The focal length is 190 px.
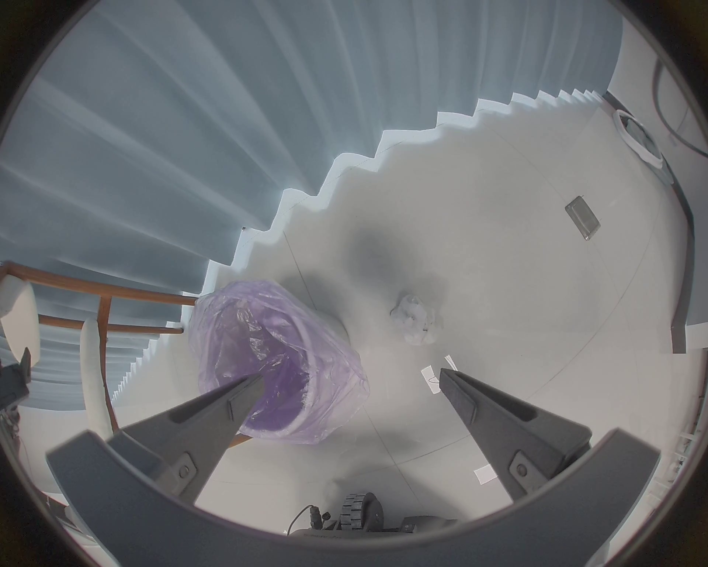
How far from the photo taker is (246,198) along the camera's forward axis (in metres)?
0.436

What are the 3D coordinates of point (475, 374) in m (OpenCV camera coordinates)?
(0.273, 0.201, 0.353)

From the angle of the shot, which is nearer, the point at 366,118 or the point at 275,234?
the point at 366,118

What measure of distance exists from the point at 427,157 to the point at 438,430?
0.733 metres

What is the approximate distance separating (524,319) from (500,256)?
15.9cm

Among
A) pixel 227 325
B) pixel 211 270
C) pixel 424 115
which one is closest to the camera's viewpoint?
pixel 227 325

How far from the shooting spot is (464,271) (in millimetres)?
407

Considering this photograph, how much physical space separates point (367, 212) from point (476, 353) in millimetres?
446

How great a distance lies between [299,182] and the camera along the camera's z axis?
1.593ft

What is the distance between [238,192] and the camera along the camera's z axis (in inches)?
16.06

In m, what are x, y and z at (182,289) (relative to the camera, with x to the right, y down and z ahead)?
(-0.610, 0.022, 0.543)

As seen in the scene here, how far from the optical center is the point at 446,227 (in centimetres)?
43.9

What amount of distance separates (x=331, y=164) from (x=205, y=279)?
2.054 feet

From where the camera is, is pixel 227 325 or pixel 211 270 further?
pixel 211 270

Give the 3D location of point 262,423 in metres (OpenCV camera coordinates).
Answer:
(-0.131, 0.203, 0.222)

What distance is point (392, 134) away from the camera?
1.788 feet

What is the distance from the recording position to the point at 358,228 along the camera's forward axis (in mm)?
505

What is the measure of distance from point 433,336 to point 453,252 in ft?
0.668

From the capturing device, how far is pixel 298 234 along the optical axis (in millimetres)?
559

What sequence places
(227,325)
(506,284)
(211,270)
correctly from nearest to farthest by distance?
(227,325) → (506,284) → (211,270)

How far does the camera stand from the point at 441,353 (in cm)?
38.5

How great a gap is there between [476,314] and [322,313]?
369 millimetres
